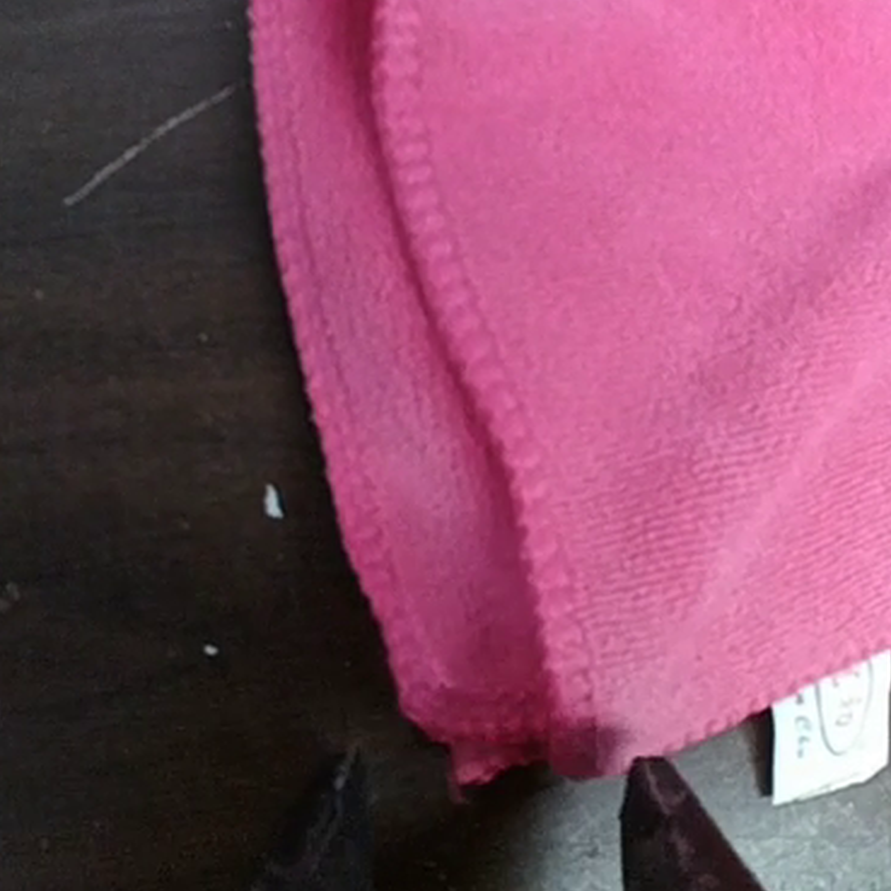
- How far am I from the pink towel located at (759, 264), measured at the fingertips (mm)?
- 84 mm, roughly.
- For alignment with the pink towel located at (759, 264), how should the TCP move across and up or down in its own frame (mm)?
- The gripper should go 39 mm to the right and 53 mm up.
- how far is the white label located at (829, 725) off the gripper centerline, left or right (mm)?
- Around 54 mm to the right.
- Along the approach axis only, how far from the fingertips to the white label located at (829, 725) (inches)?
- Something like 0.8 in.
